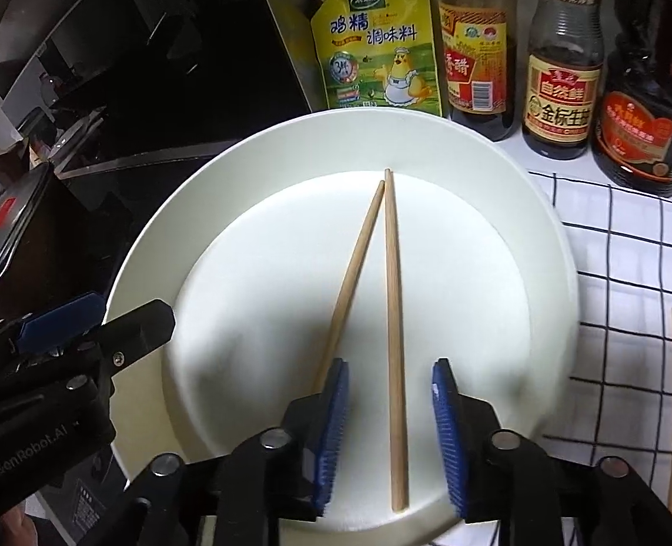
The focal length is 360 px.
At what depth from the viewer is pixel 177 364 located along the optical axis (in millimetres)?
246

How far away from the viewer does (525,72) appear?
9.97 inches

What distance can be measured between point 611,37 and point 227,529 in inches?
13.65

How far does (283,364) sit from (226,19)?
1.131 feet

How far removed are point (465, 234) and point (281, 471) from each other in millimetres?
199

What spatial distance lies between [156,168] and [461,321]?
49.5 cm

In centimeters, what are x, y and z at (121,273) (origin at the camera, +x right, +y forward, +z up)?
(-16.2, 23.7, 0.2)

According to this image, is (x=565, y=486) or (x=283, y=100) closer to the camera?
(x=565, y=486)

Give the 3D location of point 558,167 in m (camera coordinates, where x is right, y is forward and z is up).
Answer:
(0.195, 0.270, 0.098)

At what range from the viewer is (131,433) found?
182 mm

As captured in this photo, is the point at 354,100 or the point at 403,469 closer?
the point at 403,469

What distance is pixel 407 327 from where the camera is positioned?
20.8 cm

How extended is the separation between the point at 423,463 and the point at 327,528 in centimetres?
6.4

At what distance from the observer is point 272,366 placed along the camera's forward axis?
0.729 ft

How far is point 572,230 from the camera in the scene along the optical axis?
0.225 metres

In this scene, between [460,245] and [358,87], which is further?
[358,87]

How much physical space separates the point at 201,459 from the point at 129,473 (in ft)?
0.190

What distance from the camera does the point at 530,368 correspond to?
16.6cm

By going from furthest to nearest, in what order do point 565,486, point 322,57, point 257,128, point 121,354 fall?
point 257,128 > point 322,57 > point 121,354 > point 565,486

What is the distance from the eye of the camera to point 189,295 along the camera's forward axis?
279 millimetres

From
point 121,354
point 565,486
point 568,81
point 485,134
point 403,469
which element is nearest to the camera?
point 565,486

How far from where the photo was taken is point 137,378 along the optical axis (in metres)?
0.223

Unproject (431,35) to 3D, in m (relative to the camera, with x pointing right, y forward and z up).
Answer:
(0.081, 0.280, 0.227)
